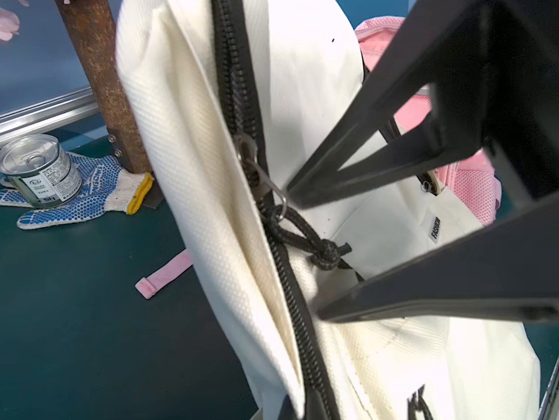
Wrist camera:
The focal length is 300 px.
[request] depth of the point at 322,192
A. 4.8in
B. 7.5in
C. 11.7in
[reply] A. 4.8in
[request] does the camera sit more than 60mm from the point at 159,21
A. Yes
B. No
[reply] A. Yes
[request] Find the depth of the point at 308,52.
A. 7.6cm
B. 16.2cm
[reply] B. 16.2cm
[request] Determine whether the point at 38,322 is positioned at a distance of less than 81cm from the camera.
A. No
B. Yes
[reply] B. Yes
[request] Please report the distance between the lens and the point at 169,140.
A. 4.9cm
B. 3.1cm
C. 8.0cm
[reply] C. 8.0cm
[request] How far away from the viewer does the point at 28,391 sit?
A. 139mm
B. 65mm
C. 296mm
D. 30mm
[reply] C. 296mm
